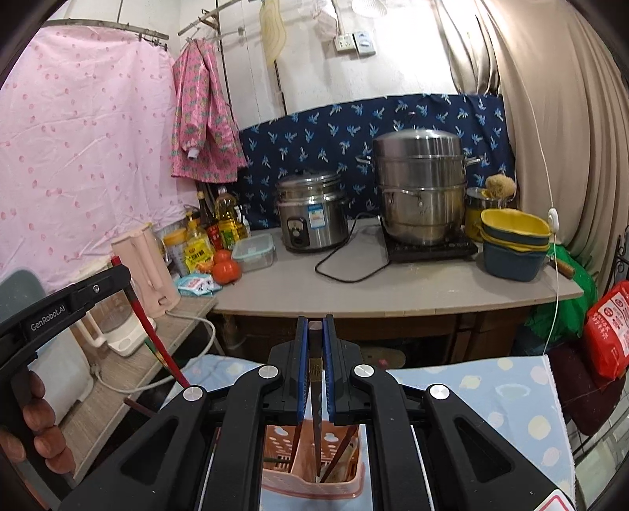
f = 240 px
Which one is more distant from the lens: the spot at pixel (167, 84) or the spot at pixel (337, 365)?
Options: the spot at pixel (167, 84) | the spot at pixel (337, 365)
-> the spot at pixel (167, 84)
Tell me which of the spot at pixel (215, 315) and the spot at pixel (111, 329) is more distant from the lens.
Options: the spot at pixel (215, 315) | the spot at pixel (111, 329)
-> the spot at pixel (215, 315)
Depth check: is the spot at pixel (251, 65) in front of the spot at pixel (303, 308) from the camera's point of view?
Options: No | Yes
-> No
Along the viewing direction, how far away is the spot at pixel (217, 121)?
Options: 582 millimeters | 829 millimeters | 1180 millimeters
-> 829 millimeters
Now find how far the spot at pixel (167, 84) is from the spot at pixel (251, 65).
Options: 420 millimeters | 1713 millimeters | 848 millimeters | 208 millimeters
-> 420 millimeters
